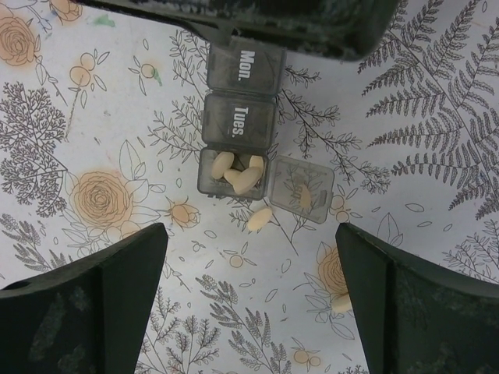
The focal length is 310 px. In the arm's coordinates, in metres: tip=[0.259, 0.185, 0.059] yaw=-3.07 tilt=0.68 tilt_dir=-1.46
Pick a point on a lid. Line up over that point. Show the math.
Lid: pixel (238, 121)
Spot straight below the gripper: (252, 205)
Gap right in the image ≈ -0.006 m
Gap up in the image ≈ 0.053 m
Image right, in the arm's axes = (cos(yaw), sin(yaw)) = (cos(-3.07), sin(-3.07)) = (-0.997, -0.072)
Image up, in the arm's axes = (-sin(yaw), cos(yaw)) = (0.072, -0.997)
Move = gap right · image right + gap up · image up = -0.006 · (-0.997, -0.072) + 0.053 · (0.072, -0.997) = (0.010, -0.052) m
Goal = tip + move = (0.259, 0.185) + (0.010, -0.052) = (0.269, 0.133) m
Distance to move = √(0.010² + (-0.052)²) = 0.053 m
Lined up before the move (within 0.02 m)? 0.053 ≥ 0.02, so no
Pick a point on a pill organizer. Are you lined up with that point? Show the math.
Pill organizer: pixel (248, 66)
Spot straight below the gripper: (252, 205)
Gap right in the image ≈ 0.000 m
Gap up in the image ≈ 0.080 m
Image right, in the arm's axes = (cos(yaw), sin(yaw)) = (cos(-3.07), sin(-3.07)) = (-0.997, -0.072)
Image up, in the arm's axes = (-sin(yaw), cos(yaw)) = (0.072, -0.997)
Move = gap right · image right + gap up · image up = 0.000 · (-0.997, -0.072) + 0.080 · (0.072, -0.997) = (0.006, -0.080) m
Goal = tip + move = (0.259, 0.185) + (0.006, -0.080) = (0.265, 0.105) m
Distance to move = √(0.006² + (-0.080)²) = 0.080 m
Lined up (within 0.02 m)? 0.080 ≥ 0.02, so no
